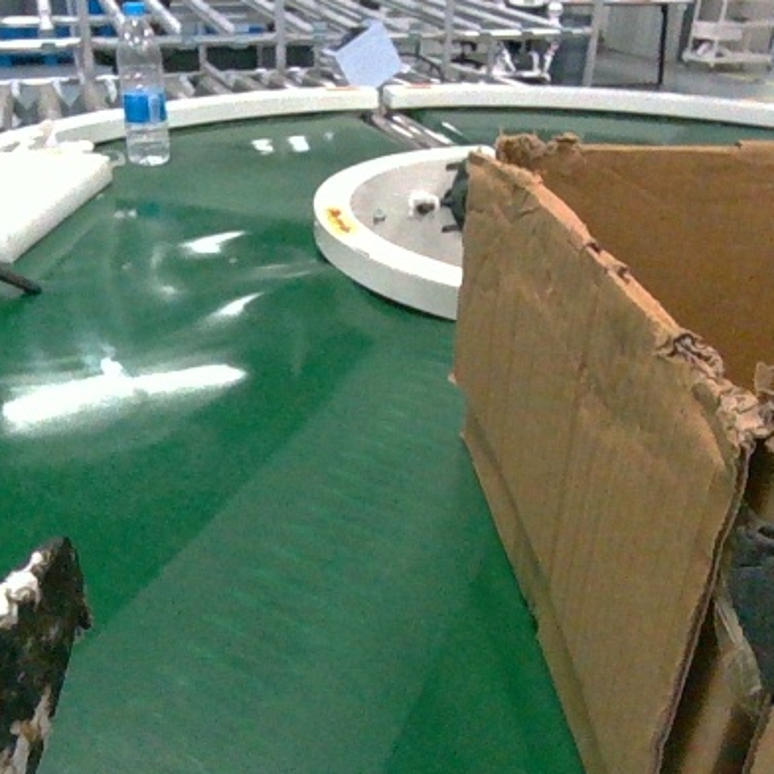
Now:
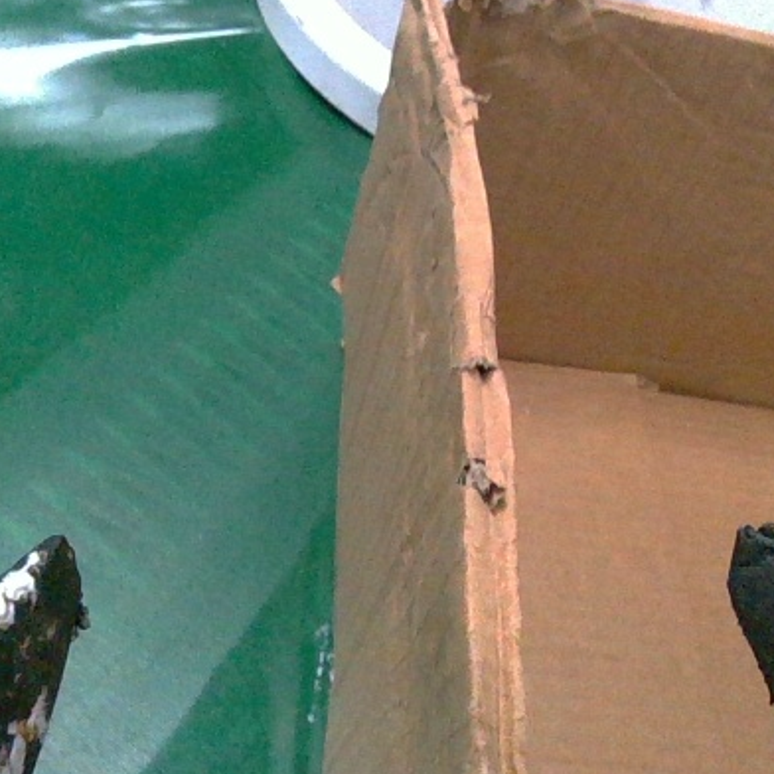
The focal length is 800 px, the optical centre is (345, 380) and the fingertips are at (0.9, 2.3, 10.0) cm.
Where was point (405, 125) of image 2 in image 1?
[493, 220]
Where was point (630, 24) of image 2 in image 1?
[605, 155]
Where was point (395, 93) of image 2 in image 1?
[478, 213]
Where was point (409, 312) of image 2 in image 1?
[533, 294]
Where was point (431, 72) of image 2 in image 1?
[504, 179]
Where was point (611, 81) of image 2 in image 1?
[604, 193]
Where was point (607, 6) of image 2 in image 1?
[588, 148]
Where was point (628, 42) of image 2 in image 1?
[607, 166]
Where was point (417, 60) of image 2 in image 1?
[491, 182]
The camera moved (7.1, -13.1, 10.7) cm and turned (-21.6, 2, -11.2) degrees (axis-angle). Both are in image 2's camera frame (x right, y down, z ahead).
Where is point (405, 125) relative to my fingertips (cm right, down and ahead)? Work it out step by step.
Match in image 1: (493, 220)
Lens distortion: small
Without the rotation = (493, 220) rotated by (21.6, -2, 11.2) degrees = (550, -96)
Parallax in y = -96 - 125 = -221 px
Pixels from centre = -96 - 380 = -476 px
Depth = (focal length × move down - pixels from centre × move ahead) / parallax = (800 × (-13.1) - (-476) × 10.7) / (-221) = (-10480 - (-5093.2)) / (-221) = -5386.8 / (-221) = 24.4 cm
Right of the camera = (x - centre x) × depth / focal length = (405 - 345) × 24.4 / 800 = 1.8 cm
Down from the camera = (y - centre y) × depth / focal length = (125 - 380) × 24.4 / 800 = -7.8 cm
From the fingertips = (right, down, depth) - fingertips = (1.8, -7.8, 24.4) - (0.9, 2.3, 10.0) = (0.9, -10.1, 14.4) cm
Between the fingers? no
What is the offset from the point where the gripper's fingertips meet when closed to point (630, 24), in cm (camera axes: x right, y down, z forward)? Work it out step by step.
Match in image 1: (605, 155)
Lens distortion: small
Without the rotation = (605, 155) rotated by (21.6, -2, 11.2) degrees = (699, -152)
Parallax in y = -152 - 24 = -176 px
Pixels from centre = -152 - 380 = -532 px
Depth = (focal length × move down - pixels from centre × move ahead) / parallax = (800 × (-13.1) - (-532) × 10.7) / (-176) = (-10480 - (-5692.4)) / (-176) = -4787.6 / (-176) = 27.2 cm
Right of the camera ≈ 9.8 cm
Down from the camera ≈ -12.3 cm
From the fingertips = (right, down, depth) - fingertips = (9.8, -12.3, 27.2) - (0.9, 2.3, 10.0) = (8.9, -14.6, 17.2) cm
Between the fingers? no
